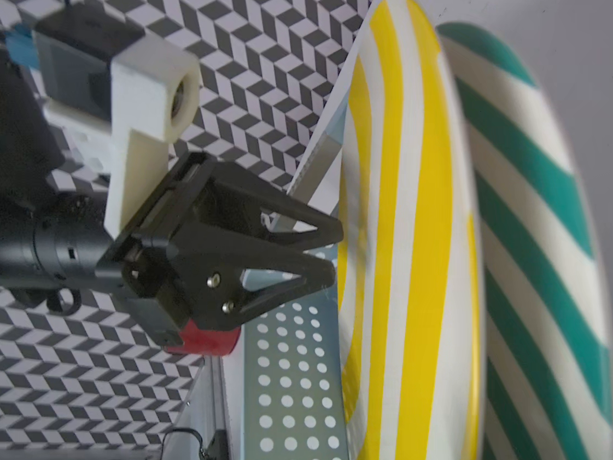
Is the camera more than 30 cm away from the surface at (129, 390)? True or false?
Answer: True
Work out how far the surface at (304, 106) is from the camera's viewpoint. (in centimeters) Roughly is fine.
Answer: Roughly 59 cm from the viewpoint.
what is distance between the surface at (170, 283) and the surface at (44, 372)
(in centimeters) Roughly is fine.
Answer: My estimate is 55 cm.
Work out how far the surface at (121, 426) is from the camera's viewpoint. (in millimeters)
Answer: The surface at (121, 426) sits about 738 mm away.
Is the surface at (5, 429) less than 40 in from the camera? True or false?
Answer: True
